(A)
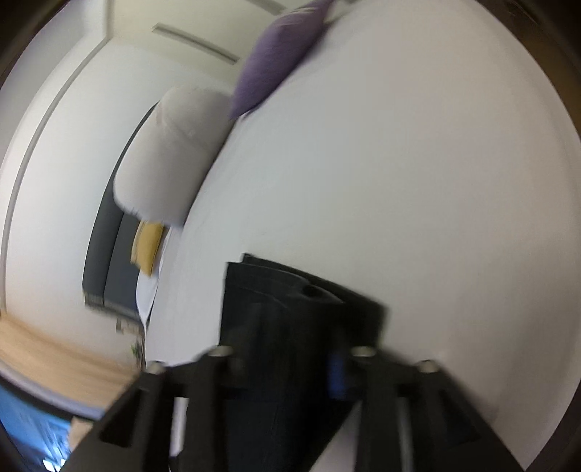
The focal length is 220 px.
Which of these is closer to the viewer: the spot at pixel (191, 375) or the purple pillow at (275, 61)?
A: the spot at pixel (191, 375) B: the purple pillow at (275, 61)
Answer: A
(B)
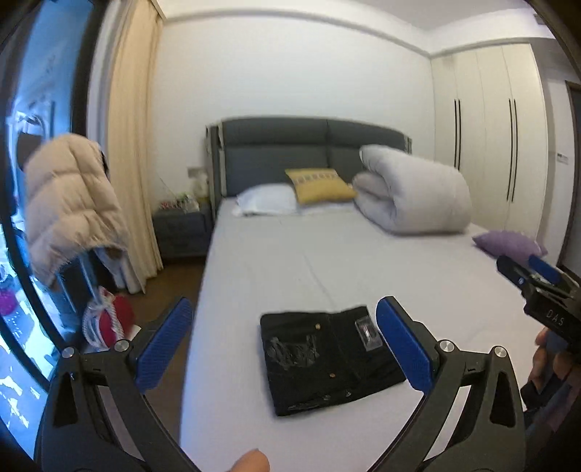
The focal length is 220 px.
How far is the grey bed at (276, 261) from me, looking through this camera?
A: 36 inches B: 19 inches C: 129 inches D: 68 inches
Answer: A
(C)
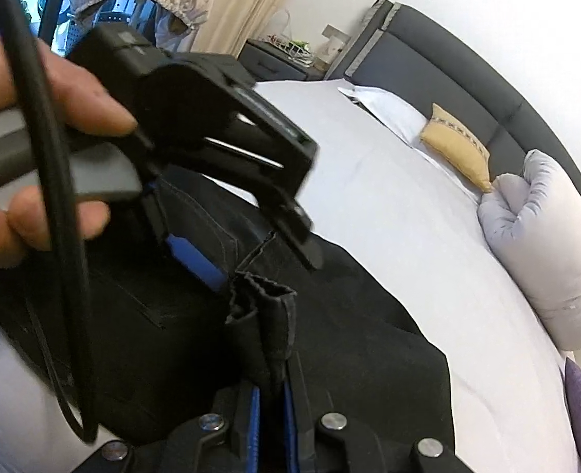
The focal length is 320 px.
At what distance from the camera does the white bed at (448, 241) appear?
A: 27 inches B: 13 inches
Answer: A
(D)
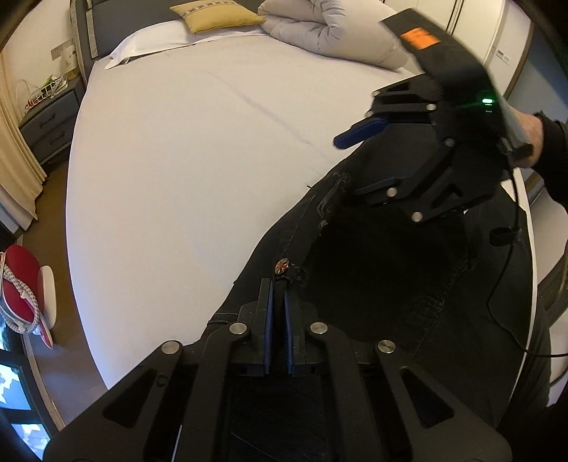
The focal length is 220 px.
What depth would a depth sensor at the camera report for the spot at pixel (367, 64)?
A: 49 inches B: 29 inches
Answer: B
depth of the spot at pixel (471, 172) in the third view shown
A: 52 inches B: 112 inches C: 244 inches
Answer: A
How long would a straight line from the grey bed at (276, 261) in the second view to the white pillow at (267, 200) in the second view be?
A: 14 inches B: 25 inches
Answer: B
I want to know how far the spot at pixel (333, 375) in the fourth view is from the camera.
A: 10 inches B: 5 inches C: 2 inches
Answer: C
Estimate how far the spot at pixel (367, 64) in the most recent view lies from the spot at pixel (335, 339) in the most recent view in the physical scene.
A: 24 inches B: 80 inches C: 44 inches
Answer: C
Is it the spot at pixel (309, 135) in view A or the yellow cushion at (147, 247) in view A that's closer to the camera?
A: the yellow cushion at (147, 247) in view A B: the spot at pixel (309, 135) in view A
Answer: B
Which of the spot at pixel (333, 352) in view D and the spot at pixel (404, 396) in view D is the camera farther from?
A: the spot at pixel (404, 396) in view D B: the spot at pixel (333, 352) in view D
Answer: B
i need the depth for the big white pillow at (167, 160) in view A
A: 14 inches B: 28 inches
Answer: B
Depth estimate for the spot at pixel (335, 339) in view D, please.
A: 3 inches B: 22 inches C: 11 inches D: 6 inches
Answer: A
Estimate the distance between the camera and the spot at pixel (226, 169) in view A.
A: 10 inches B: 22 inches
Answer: B
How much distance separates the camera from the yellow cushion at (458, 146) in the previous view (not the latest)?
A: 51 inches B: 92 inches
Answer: A
